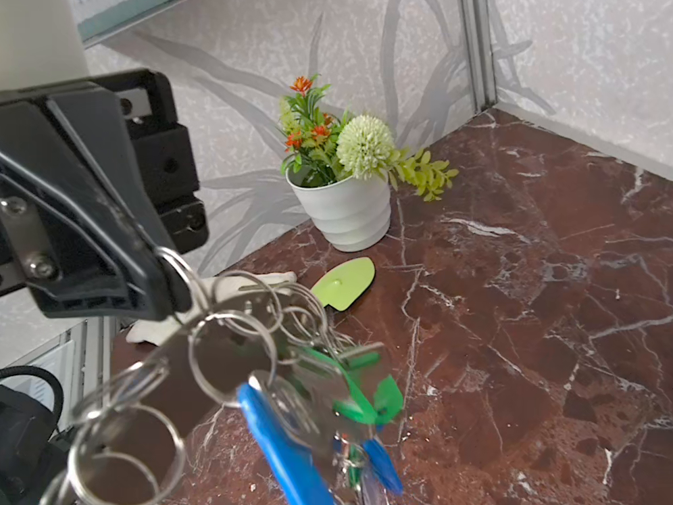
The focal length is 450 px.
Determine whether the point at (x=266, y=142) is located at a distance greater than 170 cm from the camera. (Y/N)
N
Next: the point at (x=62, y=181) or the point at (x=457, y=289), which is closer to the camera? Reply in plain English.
The point at (x=62, y=181) is the nearer one.
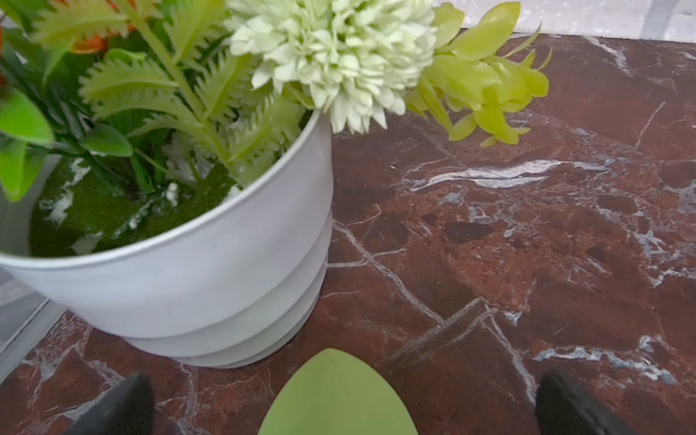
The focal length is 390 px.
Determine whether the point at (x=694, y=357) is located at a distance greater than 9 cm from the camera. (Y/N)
Y
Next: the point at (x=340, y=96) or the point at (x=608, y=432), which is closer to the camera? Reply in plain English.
The point at (x=608, y=432) is the nearer one.
